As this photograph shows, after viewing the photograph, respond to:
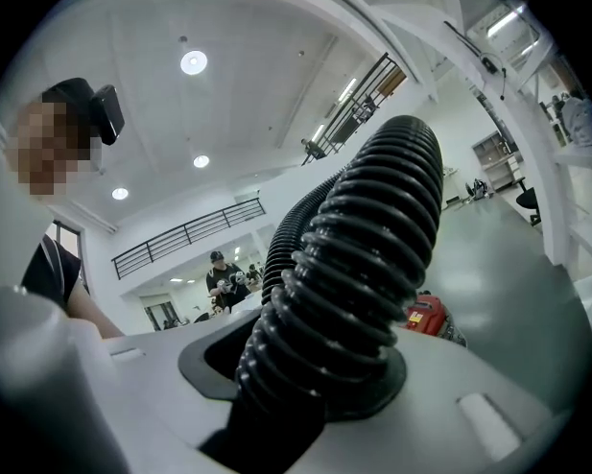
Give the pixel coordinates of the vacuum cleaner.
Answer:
[424, 319]

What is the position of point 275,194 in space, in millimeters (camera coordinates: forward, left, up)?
(4664, 662, 1412)

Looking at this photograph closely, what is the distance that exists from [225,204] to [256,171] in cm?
228.2

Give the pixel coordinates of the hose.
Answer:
(368, 258)

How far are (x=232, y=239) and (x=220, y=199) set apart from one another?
187.1cm

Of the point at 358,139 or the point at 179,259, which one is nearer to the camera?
the point at 358,139

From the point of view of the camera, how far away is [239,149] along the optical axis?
552.5 centimetres

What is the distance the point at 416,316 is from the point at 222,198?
6.476 m

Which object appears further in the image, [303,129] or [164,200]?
[303,129]

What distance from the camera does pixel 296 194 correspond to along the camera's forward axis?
376.2 cm

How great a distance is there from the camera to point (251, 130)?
201.88 inches

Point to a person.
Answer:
[220, 277]

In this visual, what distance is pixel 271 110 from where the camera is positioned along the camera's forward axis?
15.592 feet

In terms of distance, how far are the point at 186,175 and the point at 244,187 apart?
8.410 feet

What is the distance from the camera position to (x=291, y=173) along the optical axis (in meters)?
3.648

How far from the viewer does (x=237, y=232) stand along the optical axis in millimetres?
5216

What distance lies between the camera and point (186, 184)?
16.362ft

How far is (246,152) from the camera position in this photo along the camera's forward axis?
584.3 cm

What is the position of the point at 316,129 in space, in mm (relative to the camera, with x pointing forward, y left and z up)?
(6759, -1107, 5800)
